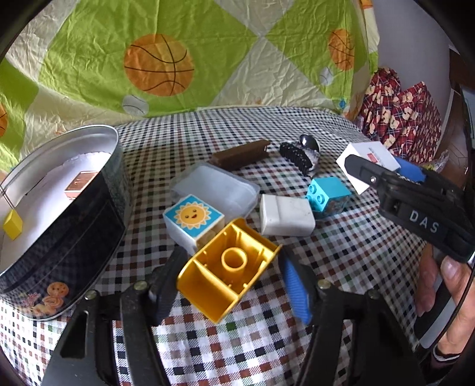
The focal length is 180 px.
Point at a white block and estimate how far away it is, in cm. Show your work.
Location: (286, 215)
Edges: (287, 196), (287, 236)
Size in the image = 236 - 196 = 40 px
Real size ≈ 3.7 cm
Depth = focal length · real size / size in the image = 180 · 3.7 / 40 = 16.6 cm
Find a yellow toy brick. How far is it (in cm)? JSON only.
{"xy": [227, 267], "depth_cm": 8.6}
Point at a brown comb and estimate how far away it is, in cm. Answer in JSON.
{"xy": [240, 154], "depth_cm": 22.4}
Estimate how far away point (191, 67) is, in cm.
31.5
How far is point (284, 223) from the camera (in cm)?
14.9
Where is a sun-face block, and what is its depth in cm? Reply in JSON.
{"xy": [193, 220], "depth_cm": 13.0}
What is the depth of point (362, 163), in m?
0.12
